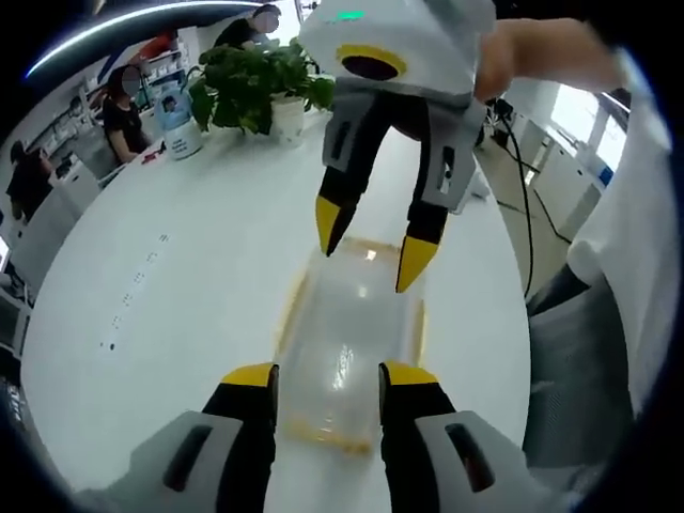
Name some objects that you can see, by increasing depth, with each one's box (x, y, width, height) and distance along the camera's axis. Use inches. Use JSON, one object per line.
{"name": "clear plastic tray", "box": [276, 238, 148, 218], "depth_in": 9.7}
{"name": "green potted plant", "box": [189, 40, 144, 95], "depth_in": 13.2}

